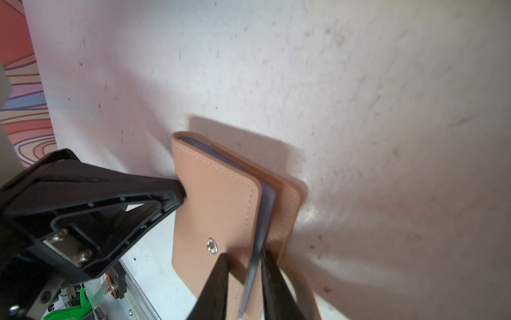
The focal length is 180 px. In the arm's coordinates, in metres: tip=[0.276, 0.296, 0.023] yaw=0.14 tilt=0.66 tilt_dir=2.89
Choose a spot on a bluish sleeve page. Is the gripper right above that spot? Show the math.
Bluish sleeve page: pixel (268, 195)
Spot straight below the gripper: (248, 262)
Offset right in the image ≈ 0.009 m
Offset up in the image ≈ 0.037 m
Image right, in the arm's axes = (cos(yaw), sin(yaw)) = (cos(0.14), sin(0.14)) = (0.990, 0.140)
Image up, in the arm's axes = (-sin(yaw), cos(yaw)) = (-0.140, 0.990)
Move = offset right × image right + offset up × image up = 0.009 × (0.990, 0.140) + 0.037 × (-0.140, 0.990) = (0.004, 0.038) m
Goal = tip + move = (0.276, 0.296) + (0.004, 0.038) = (0.280, 0.334) m
Length of the move = √(0.004² + 0.038²) = 0.038 m
Lined up (within 0.02 m)? 0.038 ≥ 0.02, so no
